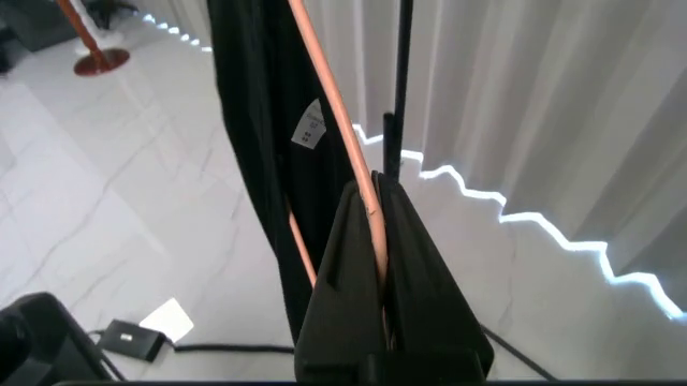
Work out how far the spot at pixel (223, 149) is from the camera's viewpoint.
(A) 3.6 m (B) 1.7 m (C) 7.5 m
B
Work out how far the spot at pixel (184, 323) is from the camera's viewpoint.
(A) 2.6 m (B) 1.2 m
B
Work out how far the spot at pixel (151, 367) is from the camera's viewpoint.
(A) 1.1 m (B) 2.0 m (C) 3.5 m
A
Work out how far the spot at pixel (112, 49) is from the camera's viewpoint.
(A) 1.2 m (B) 5.1 m (C) 2.4 m
C
Work out how far the spot at pixel (472, 157) is from the camera's viewpoint.
(A) 1.4 m (B) 0.7 m
A
Work out how far the spot at pixel (200, 34) is from the camera's viewpoint.
(A) 10.1 m (B) 2.3 m (C) 4.8 m (D) 1.1 m
B
The spot at pixel (442, 35) is how far from the camera?
(A) 1.1 m (B) 0.7 m
A
If you measured straight from the spot at pixel (223, 149) to the spot at pixel (112, 49) with a ruler, what would you get?
(A) 1.5 m (B) 3.8 m (C) 6.1 m (D) 2.4 m
A
